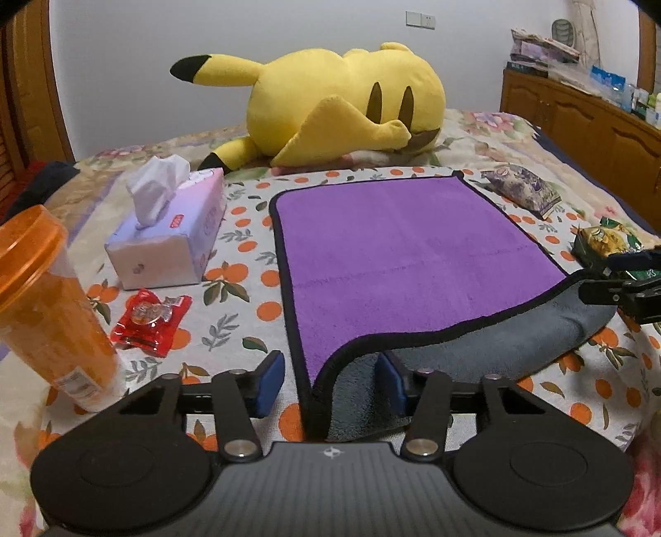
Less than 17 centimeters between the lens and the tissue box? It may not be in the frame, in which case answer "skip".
No.
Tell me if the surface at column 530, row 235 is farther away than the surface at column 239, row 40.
No.
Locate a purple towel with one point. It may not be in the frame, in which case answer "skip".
column 405, row 257
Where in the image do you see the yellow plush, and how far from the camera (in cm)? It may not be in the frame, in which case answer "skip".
column 331, row 108, 39.3 centimeters
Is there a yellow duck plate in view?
No.
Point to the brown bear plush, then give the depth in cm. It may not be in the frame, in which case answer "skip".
skip
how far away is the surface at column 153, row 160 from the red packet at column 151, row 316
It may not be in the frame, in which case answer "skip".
Roughly 13.3 centimeters.
